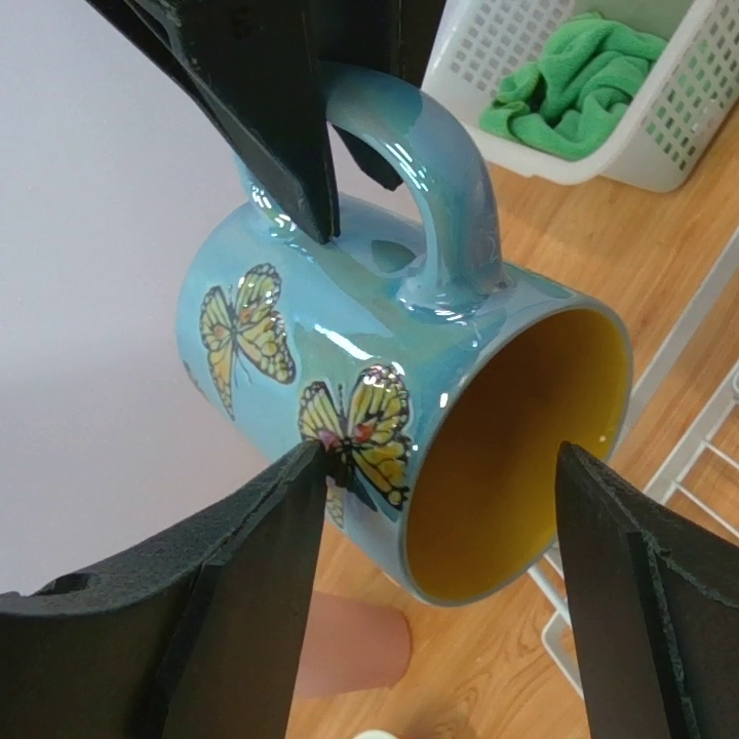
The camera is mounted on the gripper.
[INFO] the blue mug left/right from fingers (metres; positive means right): -0.014
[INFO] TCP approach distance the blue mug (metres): 0.017
